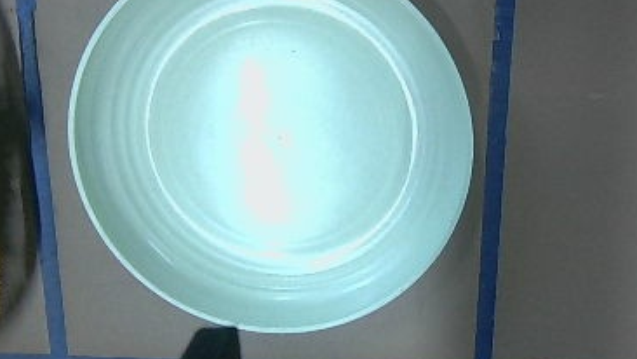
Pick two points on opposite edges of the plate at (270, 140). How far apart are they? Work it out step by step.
Real size ~ 19.6 cm
Edge pixels: (70, 136), (472, 136)
Size in pixels = 472 - 70 = 402 px
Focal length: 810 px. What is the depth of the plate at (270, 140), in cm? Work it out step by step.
Depth = focal length * real size / size in pixels = 810 * 19.6 / 402 = 39.5 cm
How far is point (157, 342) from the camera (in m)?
0.456
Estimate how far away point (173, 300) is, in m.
0.416
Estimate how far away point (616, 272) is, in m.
0.444
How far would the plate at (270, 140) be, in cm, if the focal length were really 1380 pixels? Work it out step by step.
Depth = focal length * real size / size in pixels = 1380 * 19.6 / 402 = 67.3 cm
